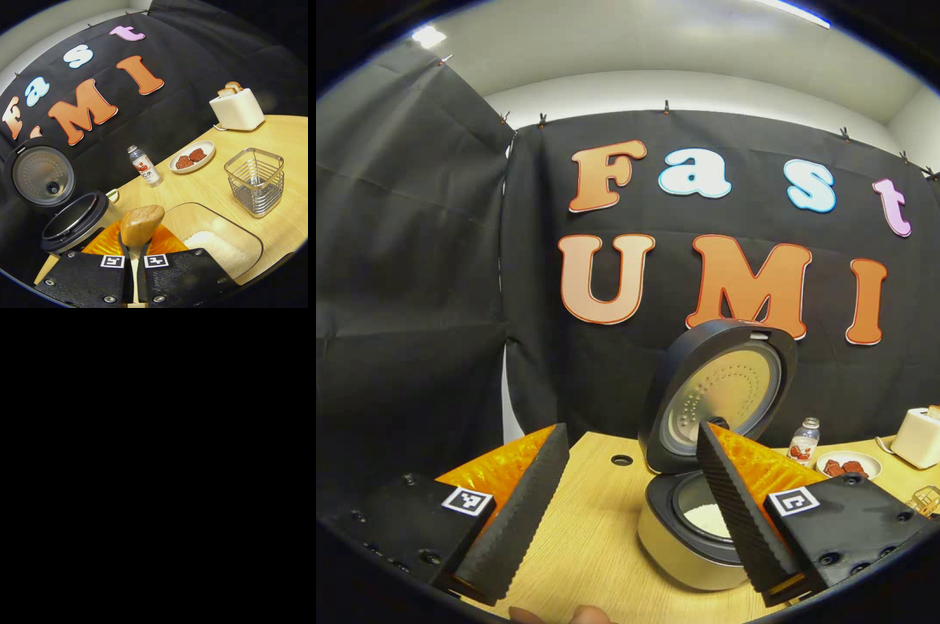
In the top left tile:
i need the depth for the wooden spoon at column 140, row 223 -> about 8.5 cm
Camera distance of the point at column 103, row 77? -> about 61.2 cm
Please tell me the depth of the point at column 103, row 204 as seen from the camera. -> about 22.2 cm
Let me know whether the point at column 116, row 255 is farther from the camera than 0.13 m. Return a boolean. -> false
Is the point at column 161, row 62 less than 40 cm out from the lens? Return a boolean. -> false
